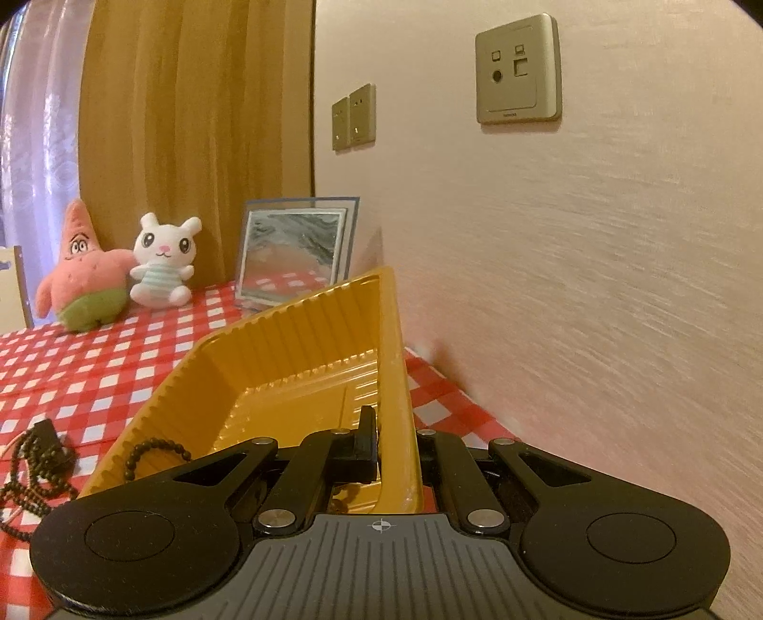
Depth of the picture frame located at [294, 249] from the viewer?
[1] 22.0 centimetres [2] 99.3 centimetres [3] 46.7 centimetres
3

